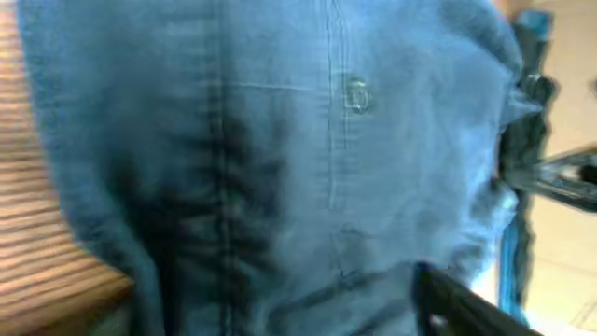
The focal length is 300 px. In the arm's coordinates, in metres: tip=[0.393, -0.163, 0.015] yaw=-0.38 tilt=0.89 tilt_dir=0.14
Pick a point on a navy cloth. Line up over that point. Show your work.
Navy cloth: pixel (280, 139)
Where the gripper would land: (258, 260)
Gap right in the image ≈ 0.010 m
Gap up in the image ≈ 0.043 m
Image right, in the arm's axes = (cos(yaw), sin(yaw)) = (cos(-0.38), sin(-0.38)) = (0.929, -0.371)
Image up, in the arm's axes = (-sin(yaw), cos(yaw)) = (0.371, 0.929)
Move = gap right × image right + gap up × image up = 0.010 × (0.929, -0.371) + 0.043 × (0.371, 0.929) = (0.025, 0.036) m
New position = tip + move = (0.393, -0.163) + (0.025, 0.036) = (0.418, -0.127) m
Distance to move = √(0.025² + 0.036²) = 0.044 m
Lined up before the move (within 0.02 m)? 0.044 ≥ 0.02, so no
